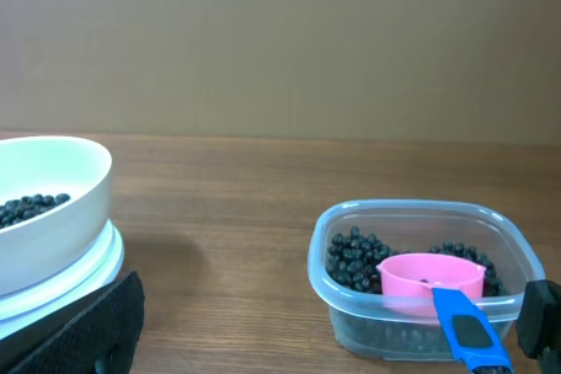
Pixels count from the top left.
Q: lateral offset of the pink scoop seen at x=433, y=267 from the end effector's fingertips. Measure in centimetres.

right 7.5 centimetres

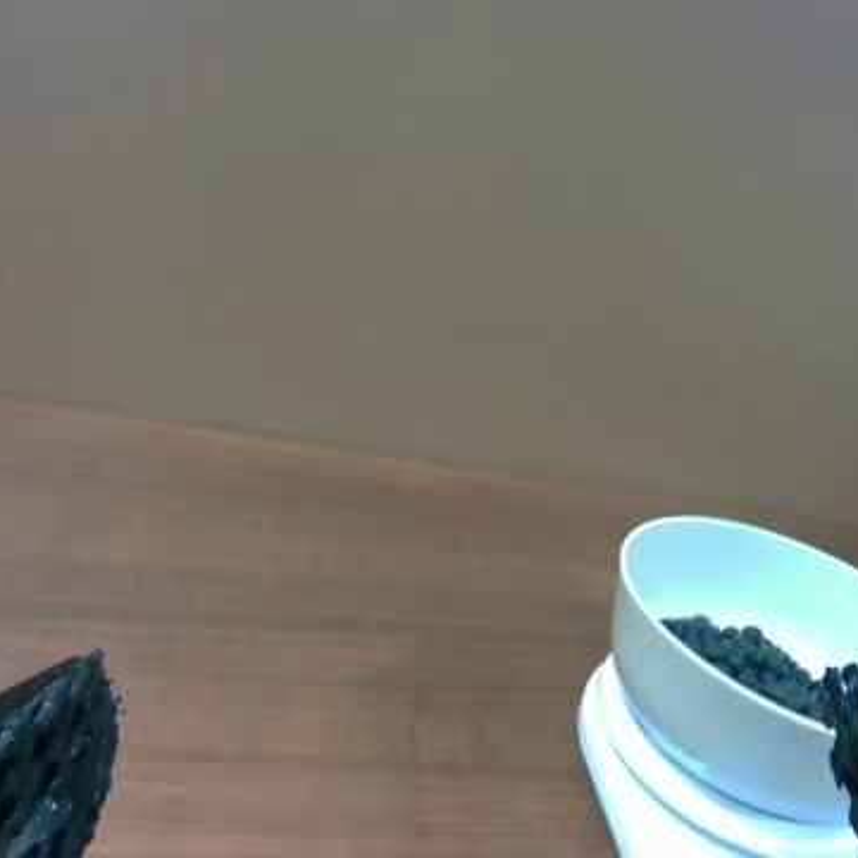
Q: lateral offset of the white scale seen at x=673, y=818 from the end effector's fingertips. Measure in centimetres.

right 7.7 centimetres

